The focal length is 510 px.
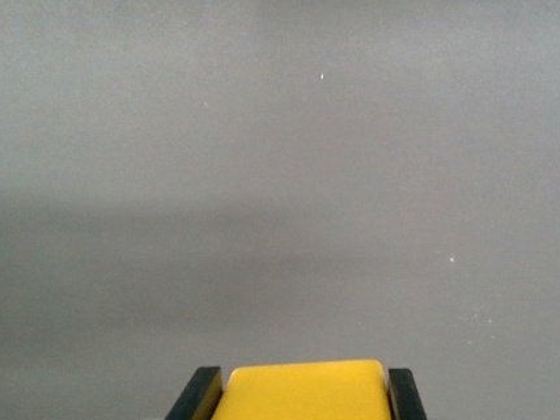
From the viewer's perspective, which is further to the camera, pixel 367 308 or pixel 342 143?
pixel 367 308

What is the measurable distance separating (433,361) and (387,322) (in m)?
0.07

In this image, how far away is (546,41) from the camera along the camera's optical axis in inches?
18.28

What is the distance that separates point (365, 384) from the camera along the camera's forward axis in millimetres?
144

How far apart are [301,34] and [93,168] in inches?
10.28

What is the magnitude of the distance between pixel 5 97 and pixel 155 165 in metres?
0.17

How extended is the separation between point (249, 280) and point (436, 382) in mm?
248

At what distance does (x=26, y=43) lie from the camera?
53.7 centimetres

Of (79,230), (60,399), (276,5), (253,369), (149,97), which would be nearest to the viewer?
(253,369)

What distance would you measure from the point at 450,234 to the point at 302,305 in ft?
0.59

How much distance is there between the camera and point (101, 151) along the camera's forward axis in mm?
555

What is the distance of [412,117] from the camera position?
19.69 inches

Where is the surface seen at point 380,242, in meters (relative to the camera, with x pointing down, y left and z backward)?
(0.035, -0.108, -0.537)

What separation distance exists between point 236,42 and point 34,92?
8.59 inches

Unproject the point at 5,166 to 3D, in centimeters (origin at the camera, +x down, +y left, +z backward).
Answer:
(-4.6, 29.5, -57.4)

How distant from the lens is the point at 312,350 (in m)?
0.58

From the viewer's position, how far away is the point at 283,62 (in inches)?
19.87

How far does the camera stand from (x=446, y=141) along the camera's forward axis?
1.644 feet

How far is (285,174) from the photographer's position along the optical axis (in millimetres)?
533

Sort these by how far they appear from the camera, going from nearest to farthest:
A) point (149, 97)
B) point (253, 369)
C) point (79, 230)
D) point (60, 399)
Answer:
point (253, 369)
point (149, 97)
point (79, 230)
point (60, 399)

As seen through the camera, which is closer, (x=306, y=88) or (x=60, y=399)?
(x=306, y=88)

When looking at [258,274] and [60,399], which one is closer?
[258,274]

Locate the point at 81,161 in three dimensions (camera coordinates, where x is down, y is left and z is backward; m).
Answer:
(-0.051, 0.210, -0.561)
